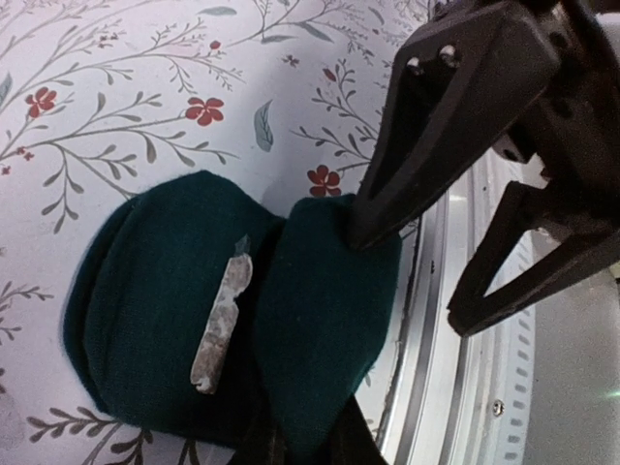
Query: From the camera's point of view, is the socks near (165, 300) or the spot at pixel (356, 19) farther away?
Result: The spot at pixel (356, 19), it's more distant.
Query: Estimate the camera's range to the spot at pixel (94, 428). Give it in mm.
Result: That's 73 millimeters.
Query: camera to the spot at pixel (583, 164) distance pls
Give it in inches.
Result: 3.2 inches or so.
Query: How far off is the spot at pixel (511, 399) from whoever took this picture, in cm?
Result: 15.6 centimeters.
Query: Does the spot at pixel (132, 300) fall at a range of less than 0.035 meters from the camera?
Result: No
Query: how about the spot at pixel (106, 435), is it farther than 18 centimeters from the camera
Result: No
